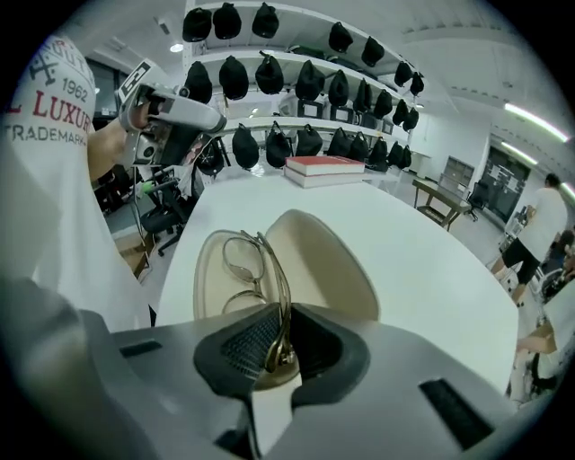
<question>how far is it the point seen at <324, 169> to the spot at pixel <384, 294></question>
<answer>35.6 cm</answer>
<question>Estimate depth: the spot at pixel <397, 179>.</question>
<answer>128.4 cm</answer>
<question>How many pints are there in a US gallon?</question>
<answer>8 pints</answer>
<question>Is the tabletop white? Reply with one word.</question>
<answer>Yes</answer>
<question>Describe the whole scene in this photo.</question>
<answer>A gripper holds a pair of thin-framed glasses at an open case on a white table in a bright indoor room. Behind the table, shelves hold rows of black bag-like items, and a person in a white printed shirt stands on the left with a handheld device. Another person is off to the right, near the edge of the view.</answer>
<question>Let me know the depth of the spot at pixel <269, 220>.</question>
<answer>26.4 cm</answer>
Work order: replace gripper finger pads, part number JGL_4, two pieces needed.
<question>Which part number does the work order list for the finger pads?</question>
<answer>JGL_4</answer>
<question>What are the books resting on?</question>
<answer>The white table</answer>
<question>Identify whichever of the point seen at <324, 169> and the spot at pixel <384, 294> lies farther from the camera.</question>
<answer>the point seen at <324, 169></answer>
